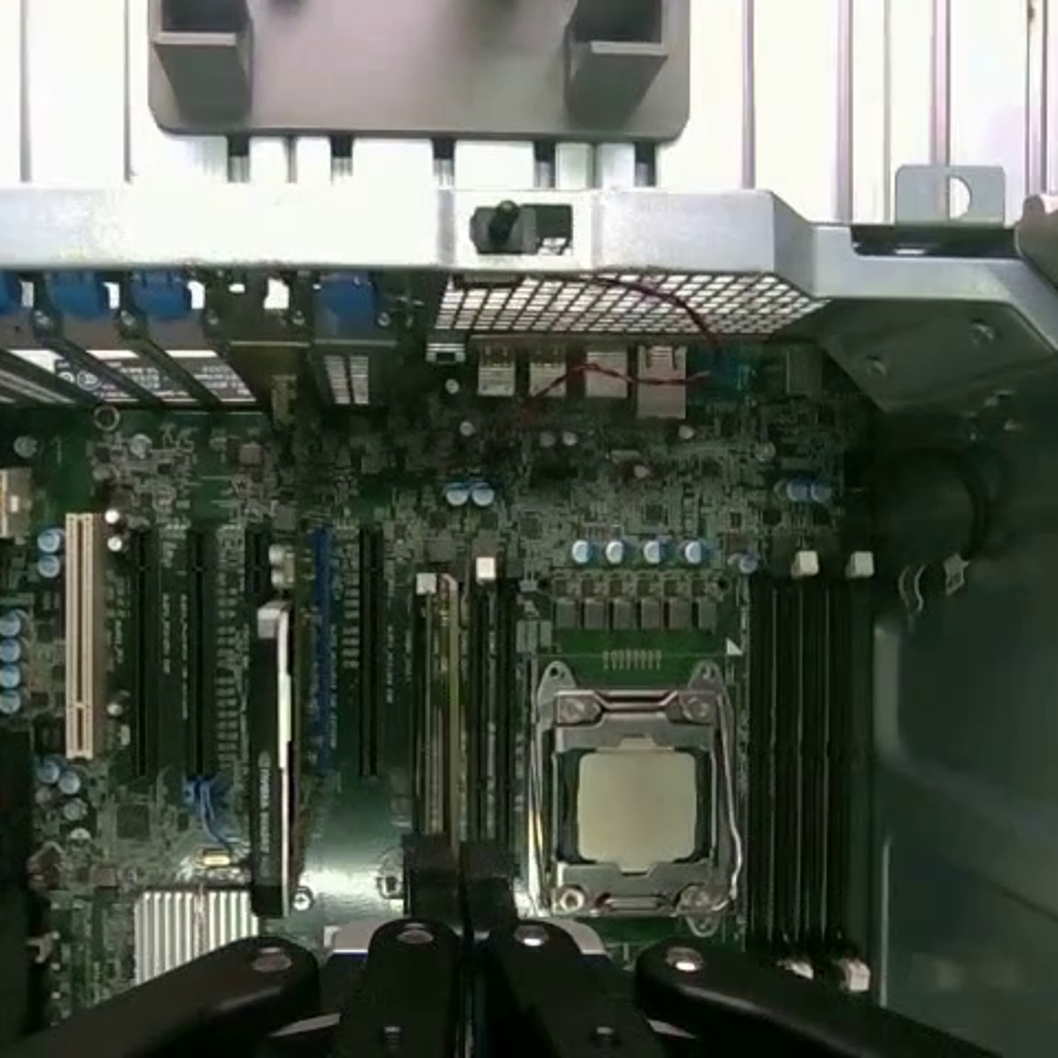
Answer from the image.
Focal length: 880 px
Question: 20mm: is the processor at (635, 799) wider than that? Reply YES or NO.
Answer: YES.

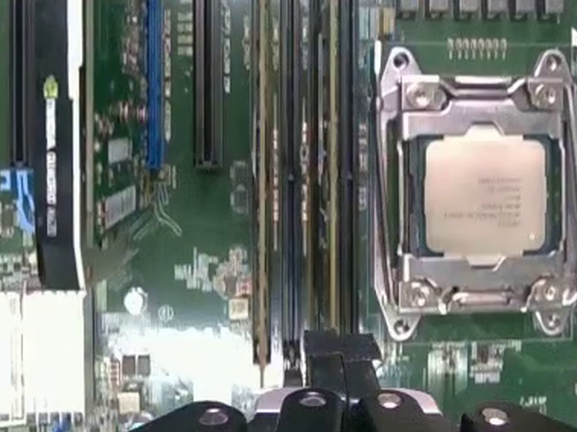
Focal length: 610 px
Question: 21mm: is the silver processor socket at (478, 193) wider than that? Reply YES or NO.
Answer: YES.

